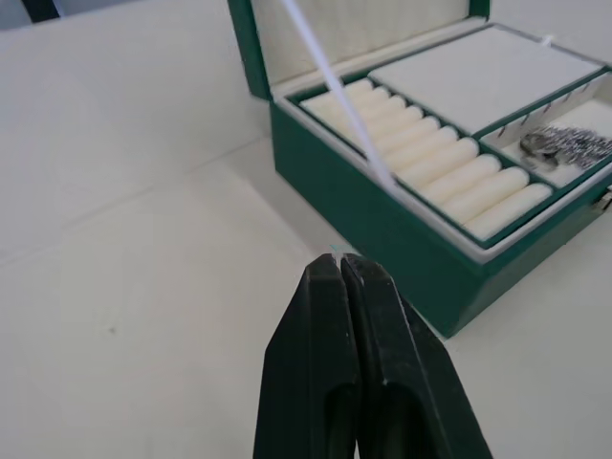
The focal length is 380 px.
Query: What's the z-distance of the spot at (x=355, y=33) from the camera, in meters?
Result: about 0.265m
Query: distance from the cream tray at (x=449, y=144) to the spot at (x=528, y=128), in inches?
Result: about 2.5in
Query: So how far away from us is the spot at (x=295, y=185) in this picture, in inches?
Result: about 10.0in
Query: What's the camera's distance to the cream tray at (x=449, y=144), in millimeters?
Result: about 206mm
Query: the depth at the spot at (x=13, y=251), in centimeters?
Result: about 23.5cm
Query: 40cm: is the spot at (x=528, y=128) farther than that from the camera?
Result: no
